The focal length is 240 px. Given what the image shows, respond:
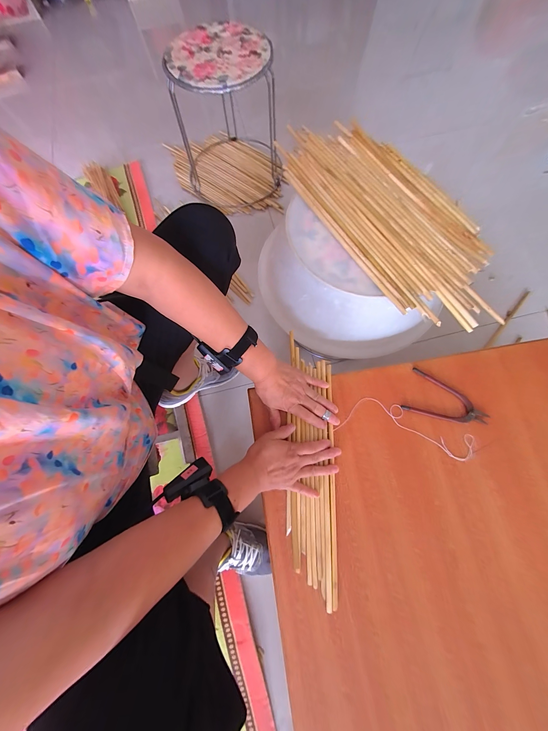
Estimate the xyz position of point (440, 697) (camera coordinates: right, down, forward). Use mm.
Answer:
(243, 484, 353)

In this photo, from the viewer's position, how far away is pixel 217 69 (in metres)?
0.62

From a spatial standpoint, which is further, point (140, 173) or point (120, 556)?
point (140, 173)

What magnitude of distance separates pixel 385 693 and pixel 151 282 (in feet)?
2.17

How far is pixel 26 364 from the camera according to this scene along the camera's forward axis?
17.9 centimetres

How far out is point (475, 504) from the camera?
0.42 metres

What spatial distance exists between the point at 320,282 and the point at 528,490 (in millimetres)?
508

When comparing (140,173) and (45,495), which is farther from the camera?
(140,173)

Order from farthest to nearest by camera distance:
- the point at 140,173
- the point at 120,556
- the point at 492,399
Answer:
1. the point at 140,173
2. the point at 492,399
3. the point at 120,556

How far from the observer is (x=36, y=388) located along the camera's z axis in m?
0.19

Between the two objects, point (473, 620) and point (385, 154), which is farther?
point (385, 154)

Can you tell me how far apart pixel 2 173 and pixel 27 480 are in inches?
8.15

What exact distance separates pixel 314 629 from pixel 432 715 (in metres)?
0.19

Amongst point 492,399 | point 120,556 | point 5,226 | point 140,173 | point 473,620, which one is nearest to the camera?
point 5,226

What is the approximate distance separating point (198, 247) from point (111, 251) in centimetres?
17.6

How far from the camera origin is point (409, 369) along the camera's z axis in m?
0.48

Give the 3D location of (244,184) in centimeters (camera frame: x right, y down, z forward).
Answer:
(-11.4, -70.2, 93.6)

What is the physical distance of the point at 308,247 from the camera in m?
0.48

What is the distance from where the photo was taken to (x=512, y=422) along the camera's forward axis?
448 millimetres

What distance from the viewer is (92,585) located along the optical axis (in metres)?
0.21

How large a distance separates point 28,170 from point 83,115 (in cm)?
205.0

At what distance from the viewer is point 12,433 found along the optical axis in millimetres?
158

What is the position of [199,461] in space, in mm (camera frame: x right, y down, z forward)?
(-117, 149, 378)
